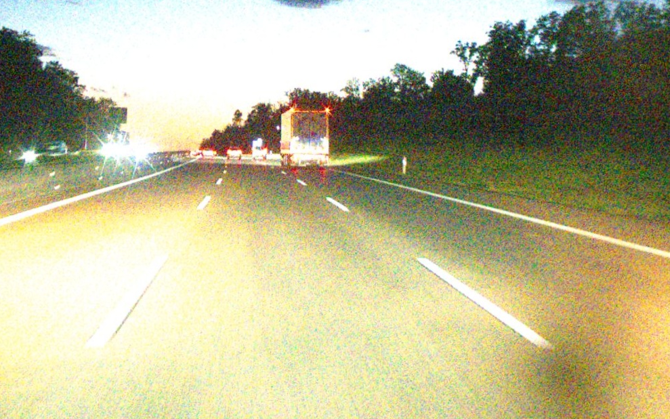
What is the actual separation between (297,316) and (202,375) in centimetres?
251

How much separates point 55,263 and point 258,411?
7539 mm

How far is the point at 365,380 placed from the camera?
690cm

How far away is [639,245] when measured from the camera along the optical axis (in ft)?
53.0

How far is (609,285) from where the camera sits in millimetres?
11827

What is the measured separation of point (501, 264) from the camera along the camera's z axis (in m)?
13.5

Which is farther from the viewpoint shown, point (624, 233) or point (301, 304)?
point (624, 233)

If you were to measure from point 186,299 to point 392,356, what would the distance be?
10.4ft

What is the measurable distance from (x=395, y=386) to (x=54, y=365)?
228 cm

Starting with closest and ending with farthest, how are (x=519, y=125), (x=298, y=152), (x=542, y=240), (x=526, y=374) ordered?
1. (x=526, y=374)
2. (x=542, y=240)
3. (x=519, y=125)
4. (x=298, y=152)

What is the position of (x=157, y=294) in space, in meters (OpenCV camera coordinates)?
(-1.74, 0.79, 10.71)

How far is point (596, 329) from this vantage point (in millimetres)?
8956

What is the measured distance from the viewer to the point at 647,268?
43.7 ft

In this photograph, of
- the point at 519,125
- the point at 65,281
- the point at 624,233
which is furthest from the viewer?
the point at 519,125

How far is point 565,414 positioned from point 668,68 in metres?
47.6

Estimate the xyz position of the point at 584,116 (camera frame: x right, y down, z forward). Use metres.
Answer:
(11.70, -4.20, 51.89)

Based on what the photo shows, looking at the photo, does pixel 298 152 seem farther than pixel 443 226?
Yes

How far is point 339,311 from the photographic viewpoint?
385 inches

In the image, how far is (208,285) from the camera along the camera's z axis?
1134cm

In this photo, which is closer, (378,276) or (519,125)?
(378,276)

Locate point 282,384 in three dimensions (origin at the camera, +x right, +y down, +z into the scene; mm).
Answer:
(-325, 1028, 6831)

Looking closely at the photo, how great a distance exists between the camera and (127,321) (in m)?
9.01

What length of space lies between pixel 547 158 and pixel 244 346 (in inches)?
1715
